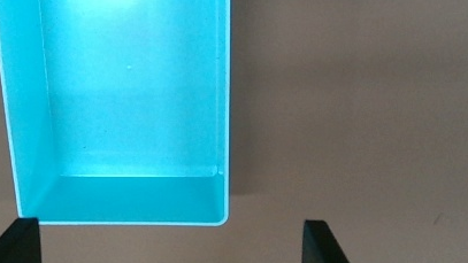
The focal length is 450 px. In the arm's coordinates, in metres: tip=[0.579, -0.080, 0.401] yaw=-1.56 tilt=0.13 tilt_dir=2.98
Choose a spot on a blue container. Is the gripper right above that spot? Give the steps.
Blue container: pixel (112, 21)
Going straight down, the gripper lands at: (198, 57)
Gap right in the image ≈ -0.106 m
Gap up in the image ≈ 0.048 m
Image right, in the arm's axes = (cos(yaw), sin(yaw)) = (cos(-1.56), sin(-1.56)) = (0.011, -1.000)
Image up, in the arm's axes = (-sin(yaw), cos(yaw)) = (1.000, 0.011)
Move = gap right × image right + gap up × image up = -0.106 × (0.011, -1.000) + 0.048 × (1.000, 0.011) = (0.047, 0.107) m
New position = tip + move = (0.579, -0.080) + (0.047, 0.107) = (0.626, 0.027) m
Length of the move = √(0.047² + 0.107²) = 0.117 m
Lined up (within 0.02 m)? 0.117 ≥ 0.02, so no
